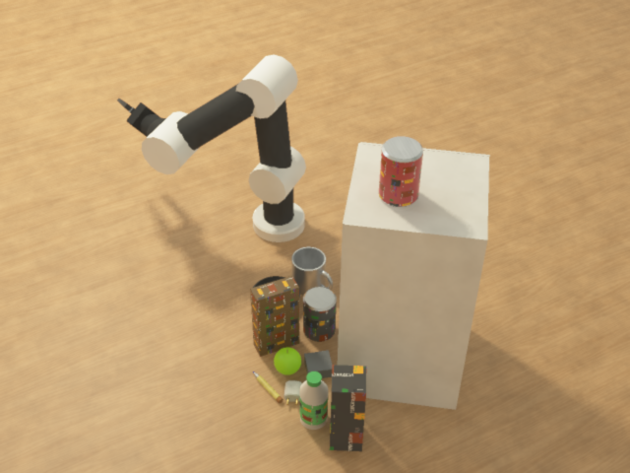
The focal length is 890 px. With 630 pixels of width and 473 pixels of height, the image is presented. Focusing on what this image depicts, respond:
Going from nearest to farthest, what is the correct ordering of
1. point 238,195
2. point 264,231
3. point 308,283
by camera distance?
point 308,283 < point 264,231 < point 238,195

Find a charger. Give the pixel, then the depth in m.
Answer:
(292, 391), 1.888 m

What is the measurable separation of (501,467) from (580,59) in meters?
1.620

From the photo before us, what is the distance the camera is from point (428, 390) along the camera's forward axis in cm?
186.0

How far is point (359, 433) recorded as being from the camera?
176.7 centimetres

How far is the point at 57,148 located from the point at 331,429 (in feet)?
4.166

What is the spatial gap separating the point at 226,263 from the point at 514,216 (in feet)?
2.513

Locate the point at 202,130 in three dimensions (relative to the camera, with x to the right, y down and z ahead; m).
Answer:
(-0.256, -0.240, 2.022)

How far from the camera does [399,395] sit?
74.28 inches

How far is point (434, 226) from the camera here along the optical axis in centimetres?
158.3

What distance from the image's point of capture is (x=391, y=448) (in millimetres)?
1816

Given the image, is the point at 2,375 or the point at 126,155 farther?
the point at 126,155

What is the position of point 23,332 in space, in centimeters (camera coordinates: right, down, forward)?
(-66.8, 22.0, 203.9)

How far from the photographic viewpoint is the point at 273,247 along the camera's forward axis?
2252 mm

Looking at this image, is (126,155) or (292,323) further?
(126,155)

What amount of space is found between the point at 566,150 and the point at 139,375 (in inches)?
54.33

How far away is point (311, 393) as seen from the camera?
1.782m

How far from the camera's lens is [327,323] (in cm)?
198.4

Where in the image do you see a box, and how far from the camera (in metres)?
(347, 407), 1.712 metres
